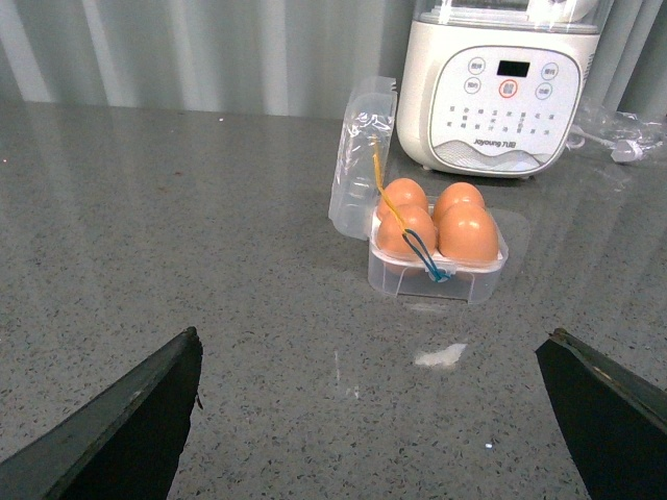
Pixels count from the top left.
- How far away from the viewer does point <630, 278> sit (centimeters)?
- The camera is 34.3 cm from point <630, 278>.
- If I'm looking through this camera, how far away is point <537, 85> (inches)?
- 16.7 in or so.
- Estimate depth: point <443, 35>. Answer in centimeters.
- Roughly 43.0 cm from the viewpoint.
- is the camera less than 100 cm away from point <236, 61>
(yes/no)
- Yes.
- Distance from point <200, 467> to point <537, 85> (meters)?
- About 0.451 m.
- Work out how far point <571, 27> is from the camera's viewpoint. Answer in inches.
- Roughly 16.7 in from the viewpoint.
